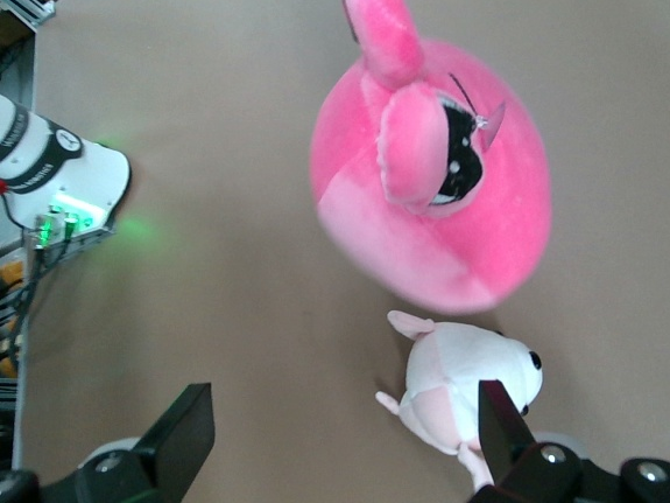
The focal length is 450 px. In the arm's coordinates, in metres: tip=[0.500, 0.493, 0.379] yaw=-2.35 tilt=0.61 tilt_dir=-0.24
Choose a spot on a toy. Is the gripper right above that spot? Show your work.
Toy: at (455, 356)
Spot straight below the gripper: (452, 399)
Offset right in the image ≈ 0.004 m
Offset up in the image ≈ 0.033 m
Image right, in the arm's axes = (cos(yaw), sin(yaw)) = (cos(-2.35), sin(-2.35)) = (-0.703, -0.711)
Image up, in the arm's axes = (-sin(yaw), cos(yaw)) = (0.711, -0.703)
Move = offset right · image right + offset up · image up = 0.004 · (-0.703, -0.711) + 0.033 · (0.711, -0.703) = (0.021, -0.026) m
Goal = tip + move = (0.500, 0.493) + (0.021, -0.026) = (0.521, 0.467) m
Length of the move = √(0.021² + (-0.026)²) = 0.033 m
Lined up (within 0.02 m)? 0.033 ≥ 0.02, so no
